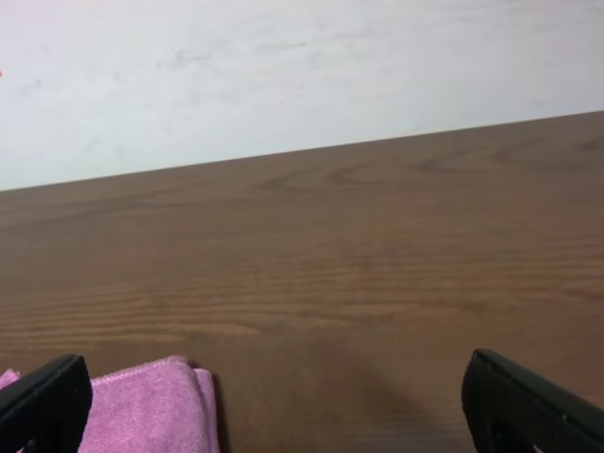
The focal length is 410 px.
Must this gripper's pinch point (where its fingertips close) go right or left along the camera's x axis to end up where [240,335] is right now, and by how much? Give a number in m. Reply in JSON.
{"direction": "left", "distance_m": 0.041}

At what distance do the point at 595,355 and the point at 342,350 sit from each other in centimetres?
16.4

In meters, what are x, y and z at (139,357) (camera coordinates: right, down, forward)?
(-0.129, 0.104, 0.314)

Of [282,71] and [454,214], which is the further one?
[282,71]

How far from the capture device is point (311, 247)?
41.3 cm

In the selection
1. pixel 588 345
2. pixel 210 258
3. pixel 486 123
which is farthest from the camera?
pixel 486 123

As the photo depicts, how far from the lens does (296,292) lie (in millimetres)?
360

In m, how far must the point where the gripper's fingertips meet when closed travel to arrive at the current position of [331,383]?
0.201

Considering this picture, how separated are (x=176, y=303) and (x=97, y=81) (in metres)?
0.406

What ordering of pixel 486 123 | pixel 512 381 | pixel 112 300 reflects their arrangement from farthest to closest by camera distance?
pixel 486 123, pixel 112 300, pixel 512 381

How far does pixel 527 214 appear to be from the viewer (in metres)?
0.419

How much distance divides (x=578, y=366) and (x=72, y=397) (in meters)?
0.301

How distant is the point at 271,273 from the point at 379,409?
6.38 inches

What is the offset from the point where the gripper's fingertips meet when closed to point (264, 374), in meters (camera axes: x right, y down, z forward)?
(-0.018, 0.072, 0.197)

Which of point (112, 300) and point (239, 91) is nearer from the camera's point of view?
point (112, 300)

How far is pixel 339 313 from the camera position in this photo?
333mm

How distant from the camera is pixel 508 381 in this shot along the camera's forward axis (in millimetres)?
79

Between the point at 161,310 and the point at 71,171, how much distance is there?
0.417m

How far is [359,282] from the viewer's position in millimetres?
363

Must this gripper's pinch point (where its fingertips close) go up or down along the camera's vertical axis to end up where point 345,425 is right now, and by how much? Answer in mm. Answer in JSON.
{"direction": "down", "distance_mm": 90}

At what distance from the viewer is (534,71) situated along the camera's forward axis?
2.009 feet

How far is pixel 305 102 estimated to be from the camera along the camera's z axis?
61.8cm

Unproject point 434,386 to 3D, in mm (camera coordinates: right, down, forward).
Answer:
(86, 104, 271)

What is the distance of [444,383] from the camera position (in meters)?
0.273

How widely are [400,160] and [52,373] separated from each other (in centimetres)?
51.7

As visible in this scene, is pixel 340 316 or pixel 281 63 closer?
pixel 340 316

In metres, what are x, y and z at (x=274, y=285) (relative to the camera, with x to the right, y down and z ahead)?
(-0.025, 0.053, 0.370)
